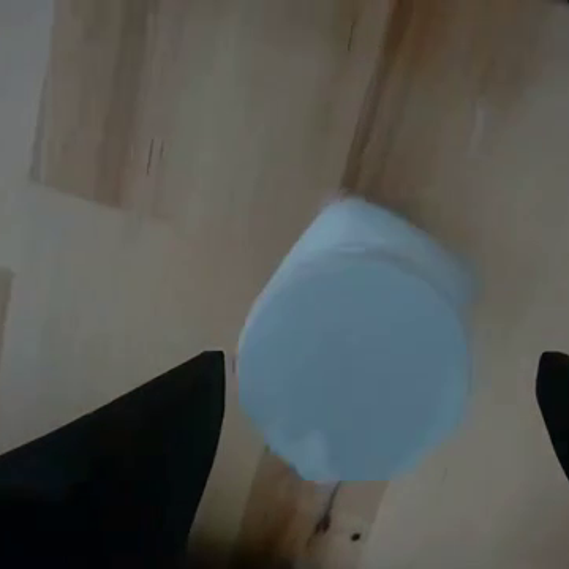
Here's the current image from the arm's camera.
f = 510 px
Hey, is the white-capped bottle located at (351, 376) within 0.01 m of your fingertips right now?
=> no
